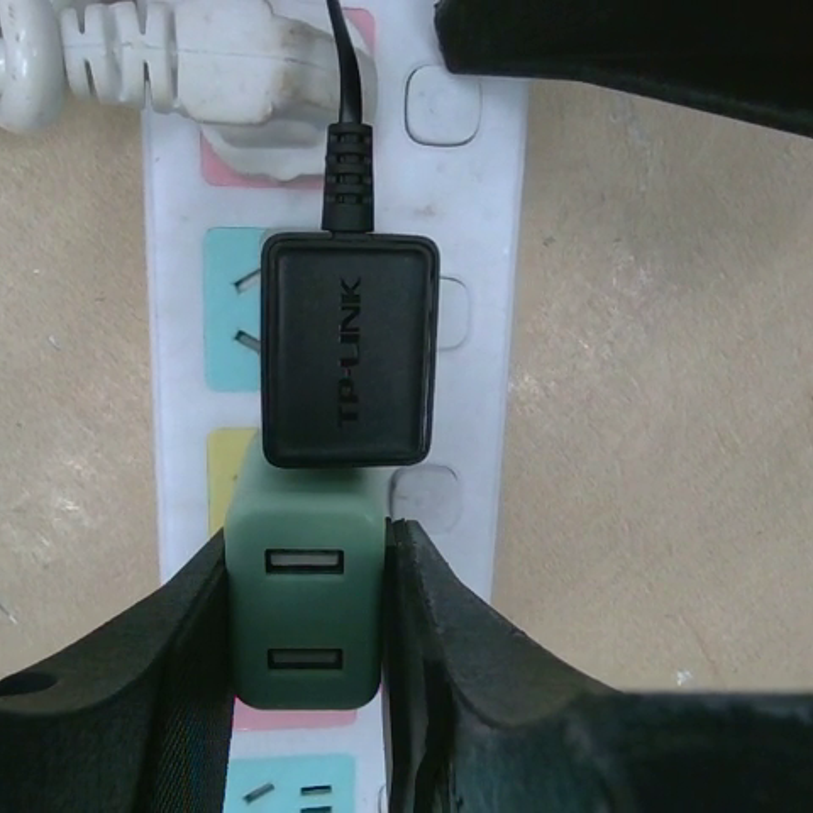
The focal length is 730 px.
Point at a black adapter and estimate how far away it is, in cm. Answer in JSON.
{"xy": [349, 283], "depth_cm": 10.4}
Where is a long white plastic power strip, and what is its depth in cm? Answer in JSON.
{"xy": [449, 122], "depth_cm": 14.7}
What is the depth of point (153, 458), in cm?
18.8
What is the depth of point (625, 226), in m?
0.186
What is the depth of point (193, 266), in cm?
16.3
